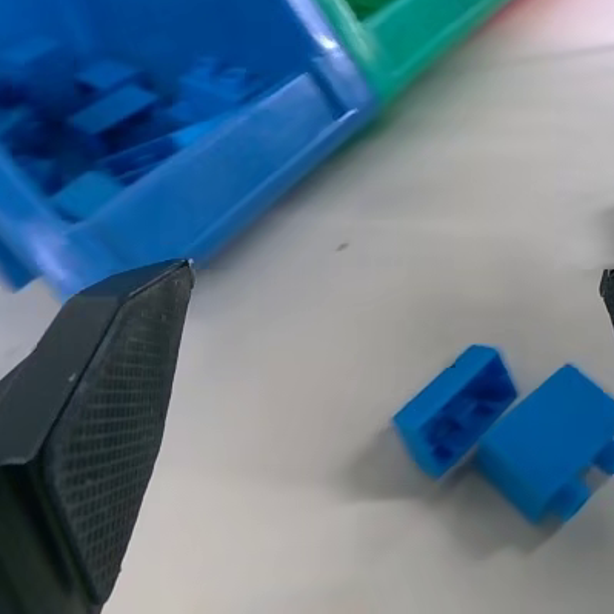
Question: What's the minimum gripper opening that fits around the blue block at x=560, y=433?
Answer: Something like 20 millimeters.

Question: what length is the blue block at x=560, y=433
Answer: About 33 millimeters.

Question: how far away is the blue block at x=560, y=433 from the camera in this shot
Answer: About 136 millimeters from the camera.

